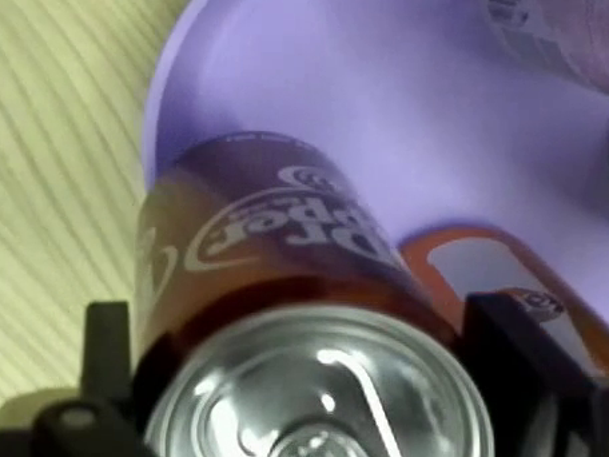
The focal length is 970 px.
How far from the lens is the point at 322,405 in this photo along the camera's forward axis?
150 mm

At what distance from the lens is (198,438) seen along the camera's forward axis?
0.487 feet

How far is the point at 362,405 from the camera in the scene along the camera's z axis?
15.0 cm

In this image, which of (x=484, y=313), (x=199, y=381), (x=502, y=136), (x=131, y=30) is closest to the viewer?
(x=199, y=381)

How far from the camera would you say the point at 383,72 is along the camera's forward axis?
27.7 cm

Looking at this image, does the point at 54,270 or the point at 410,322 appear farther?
the point at 54,270

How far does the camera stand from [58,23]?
257 mm

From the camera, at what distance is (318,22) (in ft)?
0.88

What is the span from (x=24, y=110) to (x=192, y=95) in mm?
47

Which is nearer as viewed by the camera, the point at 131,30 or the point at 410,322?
the point at 410,322

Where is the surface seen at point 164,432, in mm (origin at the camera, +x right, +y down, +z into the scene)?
(-21, 31, 148)

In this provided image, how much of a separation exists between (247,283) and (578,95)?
165 millimetres

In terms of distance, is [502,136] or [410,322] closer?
[410,322]

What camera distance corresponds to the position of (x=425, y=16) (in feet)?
0.90

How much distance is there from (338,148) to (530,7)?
0.221 ft

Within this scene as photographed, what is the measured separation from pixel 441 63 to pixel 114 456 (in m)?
0.19

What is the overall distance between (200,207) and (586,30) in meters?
0.09

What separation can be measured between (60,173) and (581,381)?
6.68 inches

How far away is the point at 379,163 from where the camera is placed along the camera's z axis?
286 mm

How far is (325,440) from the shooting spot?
0.15 metres

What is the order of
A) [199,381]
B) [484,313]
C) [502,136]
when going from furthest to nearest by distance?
[502,136], [484,313], [199,381]

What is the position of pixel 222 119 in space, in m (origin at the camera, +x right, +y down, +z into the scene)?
(-0.023, -0.030, 0.272)

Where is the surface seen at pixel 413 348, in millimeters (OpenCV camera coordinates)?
(16, 18, 150)
